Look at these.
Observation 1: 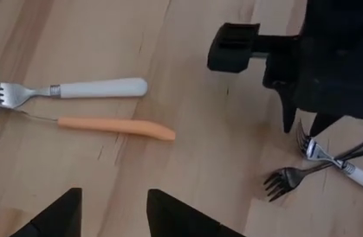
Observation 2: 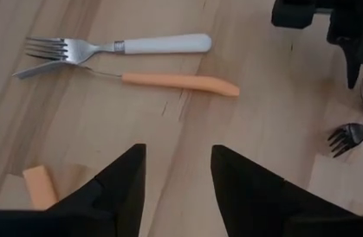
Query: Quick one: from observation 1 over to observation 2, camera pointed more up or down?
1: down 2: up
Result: 1
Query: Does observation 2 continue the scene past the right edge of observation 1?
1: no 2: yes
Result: 1
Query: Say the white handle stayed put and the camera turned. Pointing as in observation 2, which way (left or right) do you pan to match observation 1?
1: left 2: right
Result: 2
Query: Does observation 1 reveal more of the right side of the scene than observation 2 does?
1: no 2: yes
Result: 2
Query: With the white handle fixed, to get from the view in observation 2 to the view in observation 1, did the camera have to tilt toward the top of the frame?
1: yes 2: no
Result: 1
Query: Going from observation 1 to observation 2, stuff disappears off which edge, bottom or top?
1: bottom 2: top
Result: 2
